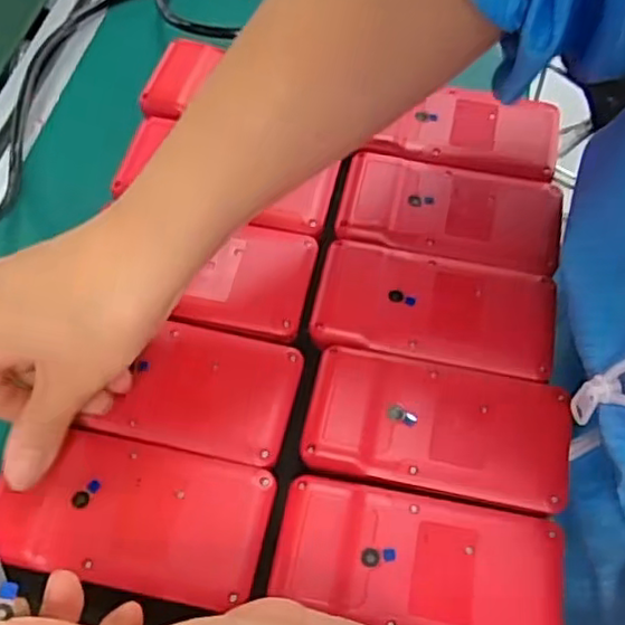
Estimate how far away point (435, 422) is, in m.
0.33
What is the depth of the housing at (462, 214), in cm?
38.8
